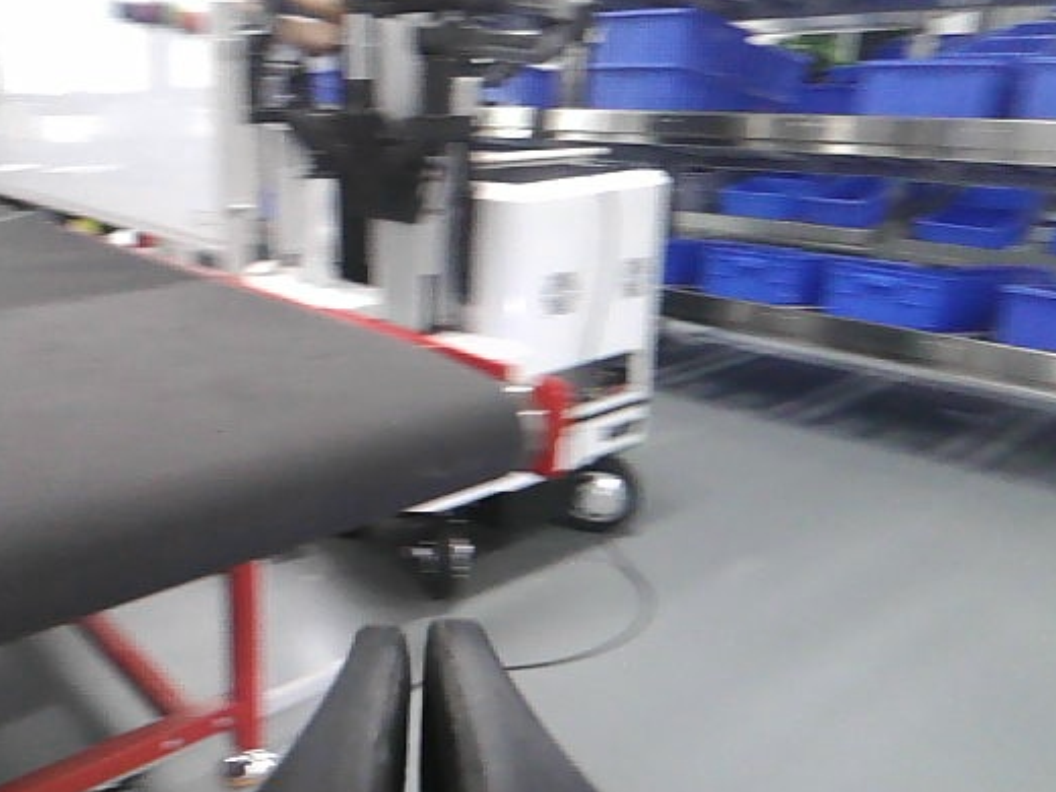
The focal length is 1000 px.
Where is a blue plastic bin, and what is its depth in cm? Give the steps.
Position in the image: (1042, 315)
Endpoints: (1044, 350), (1048, 285)
Apparent size = sqrt((1048 - 1044)**2 + (350 - 285)**2) = 65 px
Physical size ~ 16.0 cm
Distance = focal length * physical size / apparent size = 1000 * 16.0 / 65 = 246.2 cm
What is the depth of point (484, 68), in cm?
171.9
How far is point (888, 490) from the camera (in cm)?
263.8
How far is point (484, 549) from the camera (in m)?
2.295
